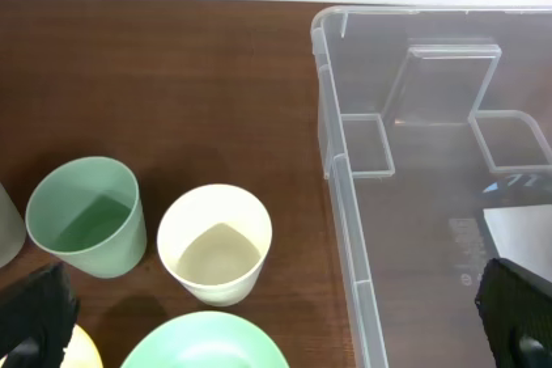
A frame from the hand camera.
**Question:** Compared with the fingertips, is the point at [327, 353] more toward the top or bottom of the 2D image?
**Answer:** The point at [327, 353] is nearer the bottom of the 2D image than the fingertips.

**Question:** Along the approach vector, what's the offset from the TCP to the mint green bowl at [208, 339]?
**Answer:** 14.0 cm in the pointing direction.

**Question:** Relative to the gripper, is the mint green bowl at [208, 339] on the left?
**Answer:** yep

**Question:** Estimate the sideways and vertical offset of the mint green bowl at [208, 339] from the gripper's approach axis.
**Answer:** Move the gripper 5.2 cm left and 19.9 cm down.

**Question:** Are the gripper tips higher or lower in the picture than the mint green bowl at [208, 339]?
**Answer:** The gripper tips are higher in the picture.

